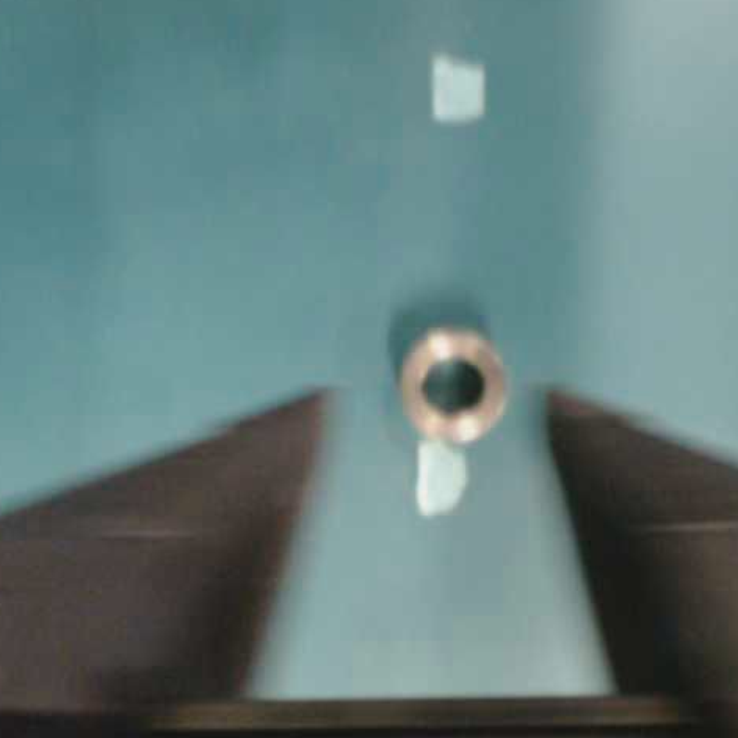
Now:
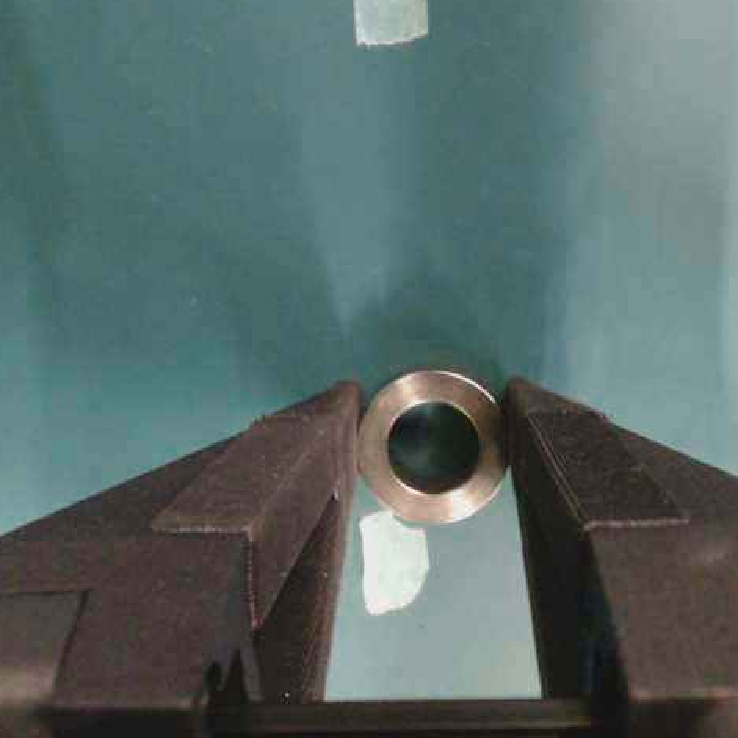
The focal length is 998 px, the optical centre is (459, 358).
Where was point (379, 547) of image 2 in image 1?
[431, 468]
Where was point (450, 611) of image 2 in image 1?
[482, 515]
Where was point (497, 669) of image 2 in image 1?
[514, 561]
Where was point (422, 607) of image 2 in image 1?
[463, 510]
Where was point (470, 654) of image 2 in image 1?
[495, 548]
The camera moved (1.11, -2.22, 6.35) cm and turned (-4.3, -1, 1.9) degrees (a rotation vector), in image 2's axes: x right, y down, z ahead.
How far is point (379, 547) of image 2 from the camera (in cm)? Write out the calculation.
Same point in image 1: (431, 468)
Lens distortion: small
Without the rotation = (431, 468) rotated by (4.3, 1, -1.9) degrees = (451, 393)
Shift in y = 393 - 547 = -154 px
Pixels from centre = 393 - 358 = 35 px
Depth = (focal length × move down - pixels from centre × move ahead) / shift = (998 × (-2.22) - 35 × 6.35) / (-154) = (-2215.56 - 222.25) / (-154) = -2437.81 / (-154) = 15.8 cm
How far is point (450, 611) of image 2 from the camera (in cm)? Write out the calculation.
Same point in image 1: (482, 515)
Lens distortion: small
Without the rotation = (482, 515) rotated by (4.3, 1, -1.9) degrees = (503, 438)
Shift in y = 438 - 611 = -173 px
Pixels from centre = 438 - 358 = 80 px
Depth = (focal length × move down - pixels from centre × move ahead) / shift = (998 × (-2.22) - 80 × 6.35) / (-173) = (-2215.56 - 508) / (-173) = -2723.56 / (-173) = 15.7 cm
